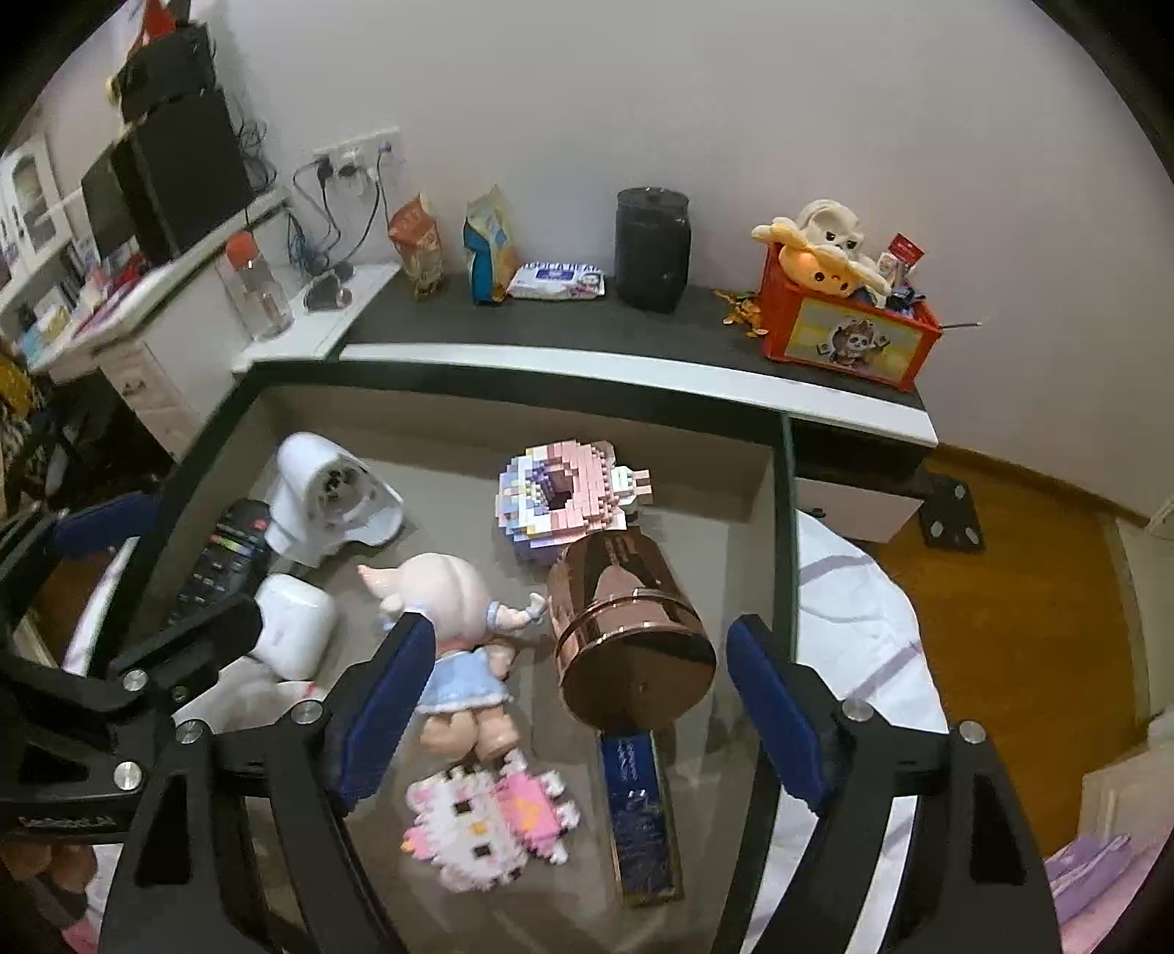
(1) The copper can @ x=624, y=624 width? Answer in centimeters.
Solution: approximately 4.0 centimeters
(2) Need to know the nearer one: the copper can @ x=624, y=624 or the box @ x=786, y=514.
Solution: the copper can
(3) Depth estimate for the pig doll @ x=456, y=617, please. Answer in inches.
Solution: approximately 5.6 inches
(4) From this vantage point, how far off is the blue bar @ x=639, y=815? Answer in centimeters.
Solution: approximately 12.0 centimeters
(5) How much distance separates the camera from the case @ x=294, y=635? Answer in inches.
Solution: approximately 6.0 inches
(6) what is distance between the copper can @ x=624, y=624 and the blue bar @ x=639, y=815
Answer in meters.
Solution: approximately 0.071 meters
